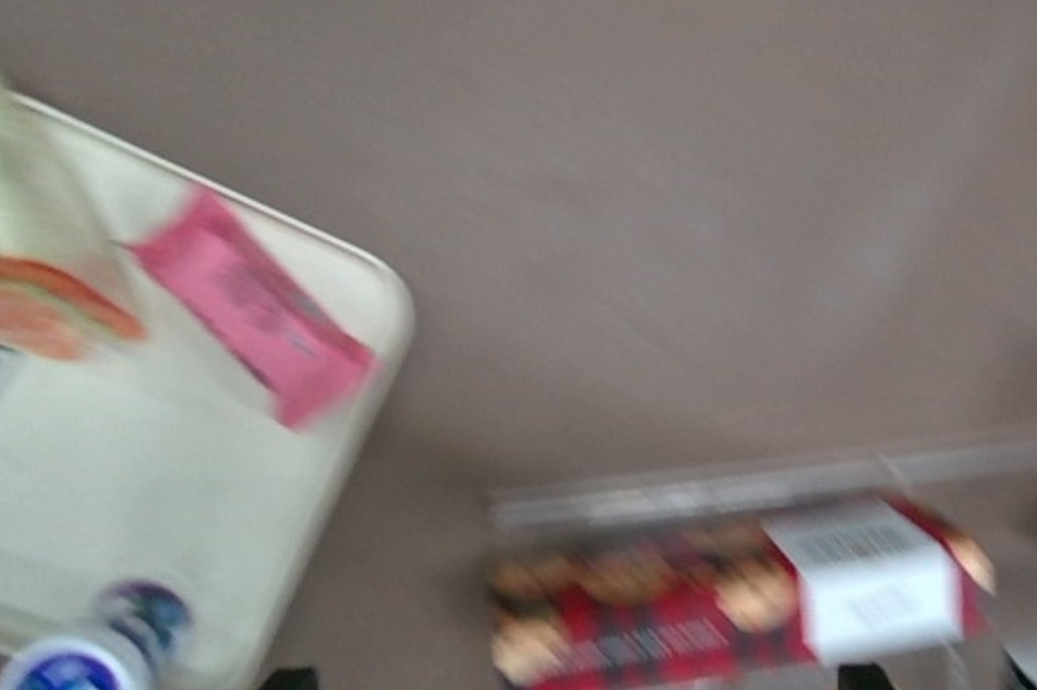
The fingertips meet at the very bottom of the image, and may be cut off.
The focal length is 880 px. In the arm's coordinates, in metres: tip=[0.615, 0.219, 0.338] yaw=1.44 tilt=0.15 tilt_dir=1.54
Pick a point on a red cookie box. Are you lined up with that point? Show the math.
Red cookie box: pixel (604, 615)
Spot straight below the gripper: (534, 399)
Gap right in the image ≈ 0.025 m
Gap up in the image ≈ -0.085 m
Image right, in the arm's axes = (cos(yaw), sin(yaw)) = (cos(1.44), sin(1.44)) = (0.130, 0.991)
Image up, in the arm's axes = (-sin(yaw), cos(yaw)) = (-0.991, 0.130)
Move = gap right * image right + gap up * image up = 0.025 * (0.130, 0.991) + (-0.085) * (-0.991, 0.130) = (0.087, 0.014) m
Goal = tip + move = (0.615, 0.219) + (0.087, 0.014) = (0.702, 0.233) m
Distance to move = sqrt(0.087^2 + 0.014^2) = 0.088 m
Lined up (within 0.02 m)? 0.088 >= 0.02, so no
